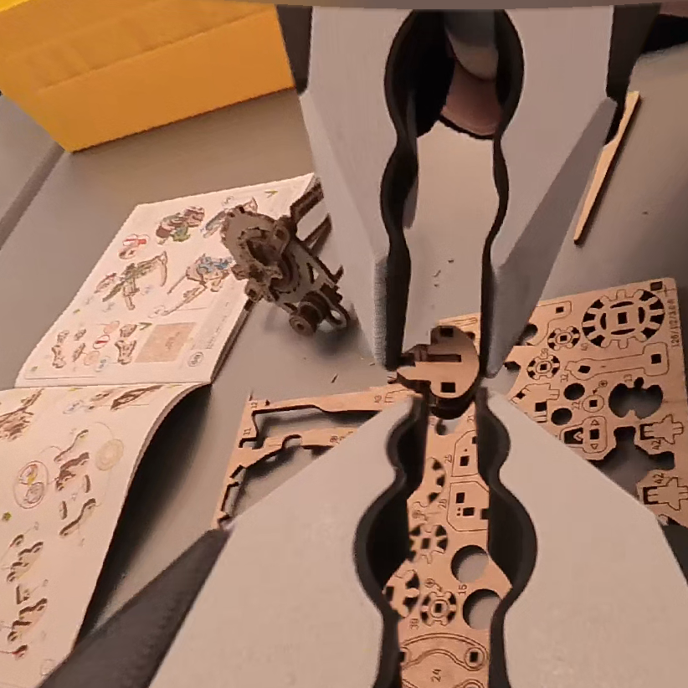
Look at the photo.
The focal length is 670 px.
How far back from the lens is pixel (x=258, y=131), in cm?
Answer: 50.2cm
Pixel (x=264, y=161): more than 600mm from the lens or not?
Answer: Nope
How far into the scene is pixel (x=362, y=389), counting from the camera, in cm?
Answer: 28.9cm
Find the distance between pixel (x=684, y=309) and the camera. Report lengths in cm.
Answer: 24.1cm
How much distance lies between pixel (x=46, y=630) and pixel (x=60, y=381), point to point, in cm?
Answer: 15.5cm
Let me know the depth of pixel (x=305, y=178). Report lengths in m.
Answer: 0.427m
